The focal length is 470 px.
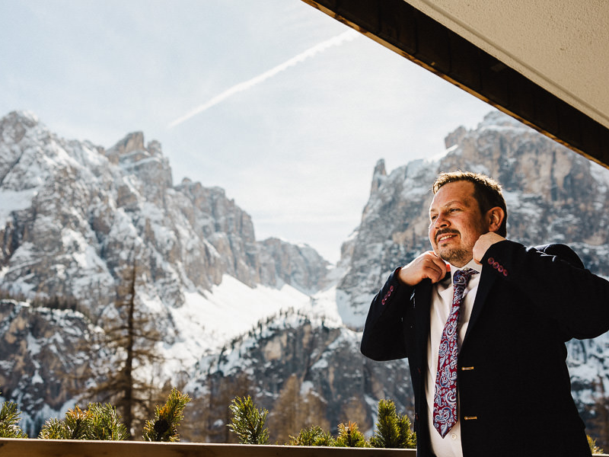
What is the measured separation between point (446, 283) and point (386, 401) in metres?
1.11

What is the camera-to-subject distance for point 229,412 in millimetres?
2336

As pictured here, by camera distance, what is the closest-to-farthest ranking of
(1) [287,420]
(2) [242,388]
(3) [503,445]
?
(3) [503,445] < (2) [242,388] < (1) [287,420]

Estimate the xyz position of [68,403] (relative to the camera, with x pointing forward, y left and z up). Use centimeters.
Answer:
(7526, 3858, -2860)

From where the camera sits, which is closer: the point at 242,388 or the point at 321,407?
the point at 242,388

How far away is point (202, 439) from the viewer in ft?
140

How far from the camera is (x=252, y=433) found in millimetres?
2068

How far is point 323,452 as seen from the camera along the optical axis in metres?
1.81

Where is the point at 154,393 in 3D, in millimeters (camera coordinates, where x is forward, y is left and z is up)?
(12497, 4065, -4452)

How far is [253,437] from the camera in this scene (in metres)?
2.07

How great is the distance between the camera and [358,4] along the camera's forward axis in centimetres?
151

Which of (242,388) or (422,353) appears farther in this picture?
(242,388)

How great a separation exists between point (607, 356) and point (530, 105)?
95.0m

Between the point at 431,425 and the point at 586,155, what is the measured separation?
75.0 inches

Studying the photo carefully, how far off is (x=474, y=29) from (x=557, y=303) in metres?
1.08

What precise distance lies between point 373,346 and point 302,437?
2.88ft

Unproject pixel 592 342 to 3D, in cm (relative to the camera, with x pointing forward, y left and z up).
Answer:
(8084, -4875, -1929)

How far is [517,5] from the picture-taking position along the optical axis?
5.43ft

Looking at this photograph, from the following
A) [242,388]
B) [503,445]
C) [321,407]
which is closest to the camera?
[503,445]

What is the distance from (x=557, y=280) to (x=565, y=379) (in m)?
0.26

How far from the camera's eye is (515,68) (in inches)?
79.2

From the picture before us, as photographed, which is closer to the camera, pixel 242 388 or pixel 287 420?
pixel 242 388

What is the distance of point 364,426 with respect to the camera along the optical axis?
2483 inches
